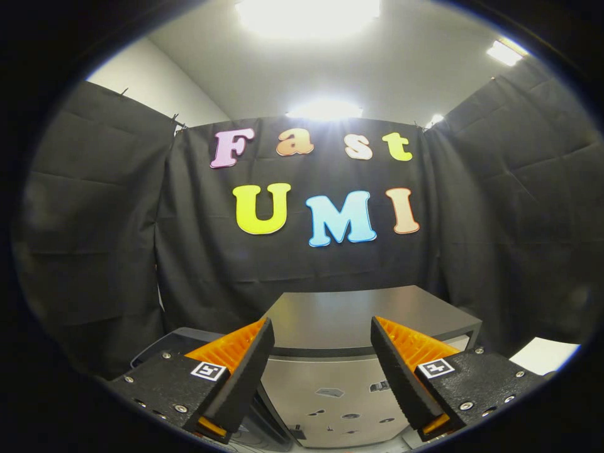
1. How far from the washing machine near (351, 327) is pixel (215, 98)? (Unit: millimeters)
3131 mm
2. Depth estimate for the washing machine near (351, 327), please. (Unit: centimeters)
29.2 cm
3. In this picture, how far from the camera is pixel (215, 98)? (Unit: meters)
2.098 m
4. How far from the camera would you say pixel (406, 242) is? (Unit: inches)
38.9 in
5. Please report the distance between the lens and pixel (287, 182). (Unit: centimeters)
115.0 cm
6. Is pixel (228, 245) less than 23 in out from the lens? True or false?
false
